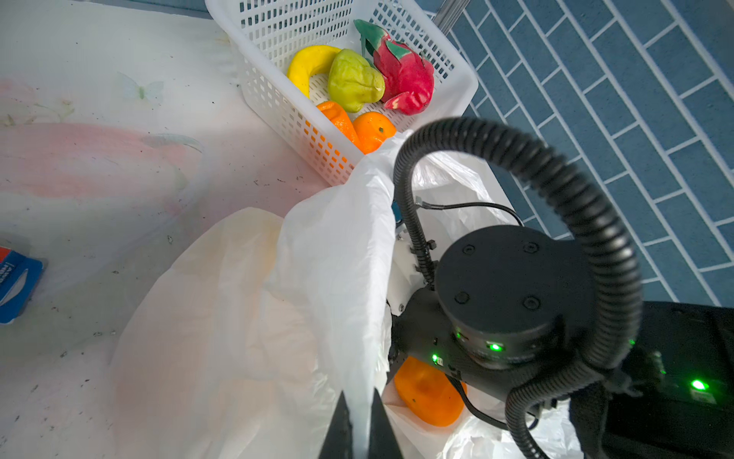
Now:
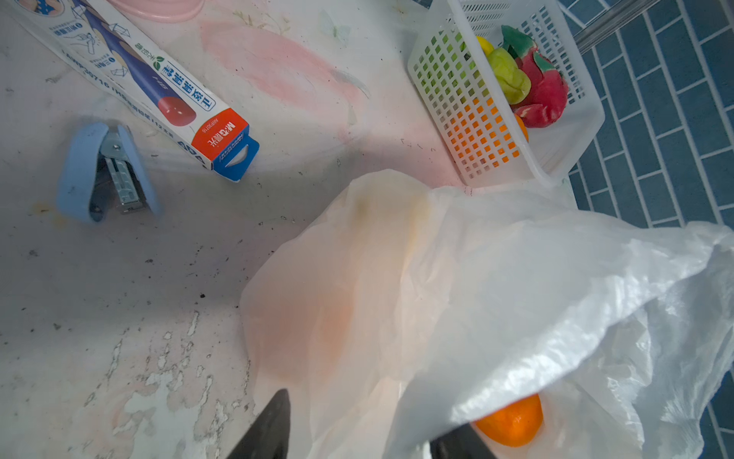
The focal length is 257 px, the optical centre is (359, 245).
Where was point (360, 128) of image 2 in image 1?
[194, 189]
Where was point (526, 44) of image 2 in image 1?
[377, 34]
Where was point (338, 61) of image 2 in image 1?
[152, 124]
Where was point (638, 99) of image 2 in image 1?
[515, 51]
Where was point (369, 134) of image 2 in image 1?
[208, 191]
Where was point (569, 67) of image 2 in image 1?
[431, 43]
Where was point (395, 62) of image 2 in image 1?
[233, 99]
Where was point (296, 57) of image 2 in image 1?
[88, 140]
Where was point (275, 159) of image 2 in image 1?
[74, 269]
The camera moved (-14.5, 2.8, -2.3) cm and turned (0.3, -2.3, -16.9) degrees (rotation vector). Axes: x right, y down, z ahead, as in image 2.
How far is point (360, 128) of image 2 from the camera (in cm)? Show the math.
Same point in image 1: (194, 189)
Lens distortion: small, but non-square pixels can throw off triangulation
Depth ≈ 31.0 cm
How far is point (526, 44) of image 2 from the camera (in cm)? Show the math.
Same point in image 1: (377, 34)
Lens distortion: small, but non-square pixels can throw off triangulation
Depth ≈ 42.8 cm
